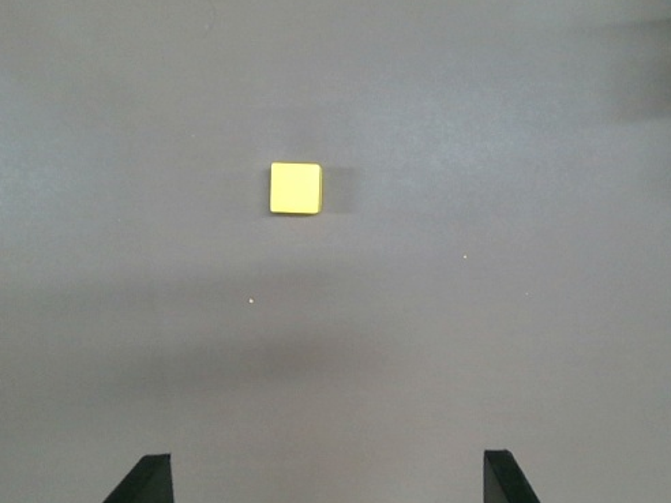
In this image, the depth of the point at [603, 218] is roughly 57 cm.
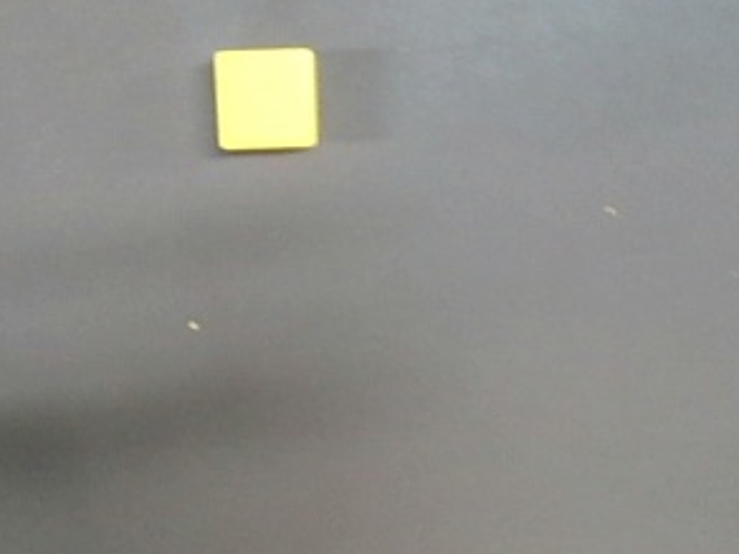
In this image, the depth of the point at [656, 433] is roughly 57 cm.
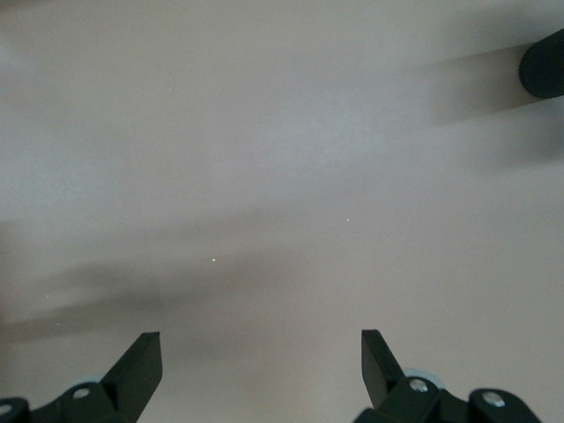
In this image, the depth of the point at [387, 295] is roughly 61 cm.
